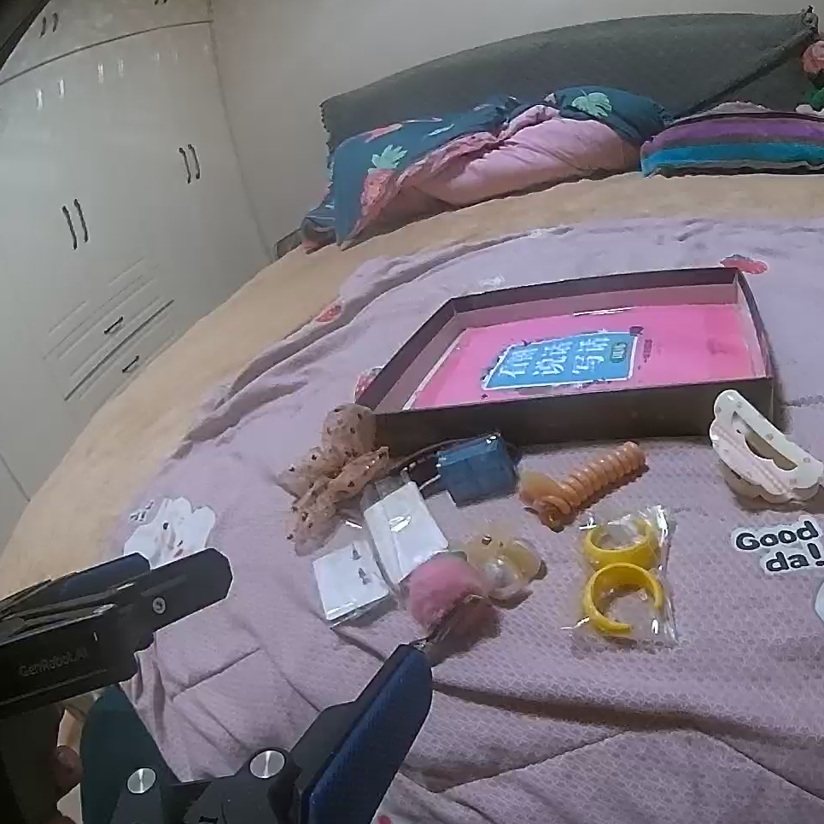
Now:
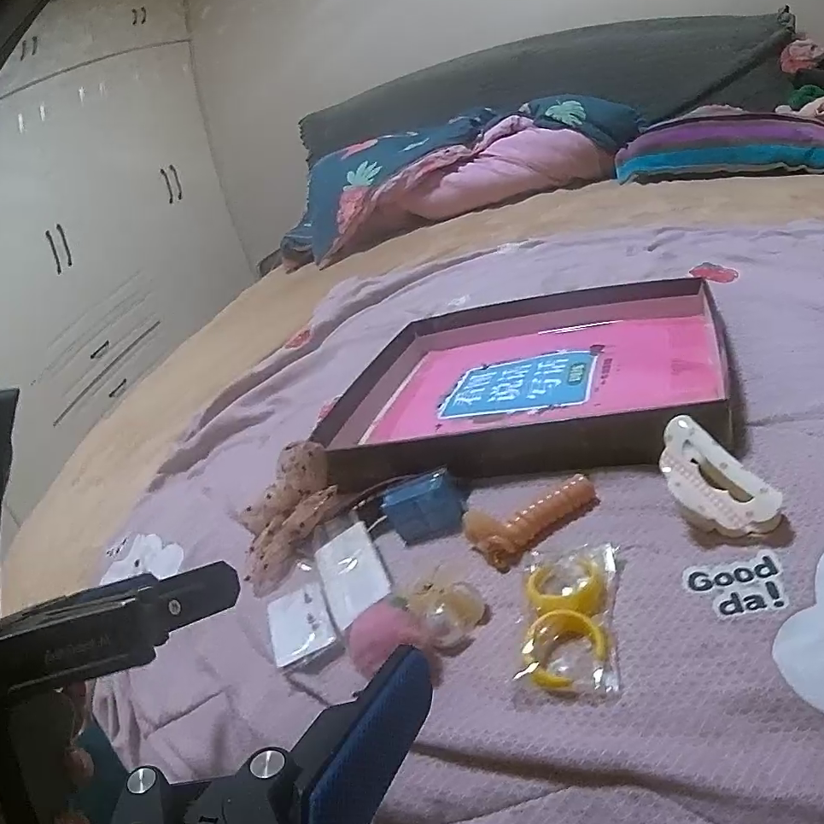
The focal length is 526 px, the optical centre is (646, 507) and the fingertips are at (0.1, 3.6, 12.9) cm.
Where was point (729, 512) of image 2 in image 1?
[774, 479]
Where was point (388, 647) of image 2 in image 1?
[449, 596]
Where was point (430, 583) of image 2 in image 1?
[489, 537]
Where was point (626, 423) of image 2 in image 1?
[672, 396]
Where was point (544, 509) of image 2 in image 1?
[597, 473]
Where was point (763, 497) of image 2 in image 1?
[806, 466]
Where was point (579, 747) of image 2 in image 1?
[639, 690]
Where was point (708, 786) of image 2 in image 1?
[760, 726]
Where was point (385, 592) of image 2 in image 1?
[440, 547]
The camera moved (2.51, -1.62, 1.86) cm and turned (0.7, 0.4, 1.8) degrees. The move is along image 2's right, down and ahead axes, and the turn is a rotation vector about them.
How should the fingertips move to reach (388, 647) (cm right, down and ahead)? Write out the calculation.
Same point in image 1: (449, 596)
Lens distortion: too large to triangulate
Depth by eye ≈ 21.2 cm
Right of the camera ≈ -11.7 cm
Down from the camera ≈ 6.3 cm
Offset = (right, down, depth) - fingertips = (-11.7, 6.3, 21.2) - (0.1, 3.6, 12.9) = (-11.8, 2.7, 8.3) cm
Between the fingers? no
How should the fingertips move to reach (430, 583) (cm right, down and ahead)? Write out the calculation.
Same point in image 1: (489, 537)
Lens distortion: too large to triangulate
Depth by eye ≈ 24.5 cm
Right of the camera ≈ -10.8 cm
Down from the camera ≈ 3.8 cm
Offset = (right, down, depth) - fingertips = (-10.8, 3.8, 24.5) - (0.1, 3.6, 12.9) = (-10.9, 0.2, 11.6) cm
Between the fingers? no
